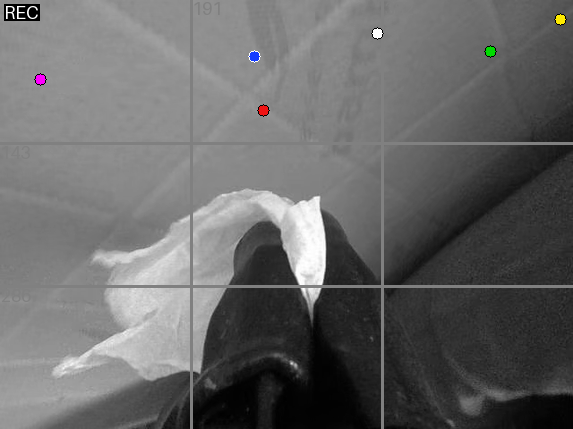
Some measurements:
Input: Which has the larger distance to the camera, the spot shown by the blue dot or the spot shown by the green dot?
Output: the spot shown by the green dot
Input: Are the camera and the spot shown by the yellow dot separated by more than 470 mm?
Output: no
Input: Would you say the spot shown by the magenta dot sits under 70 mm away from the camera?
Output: no
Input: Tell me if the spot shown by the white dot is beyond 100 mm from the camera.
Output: yes
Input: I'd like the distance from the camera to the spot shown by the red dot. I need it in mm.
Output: 180 mm
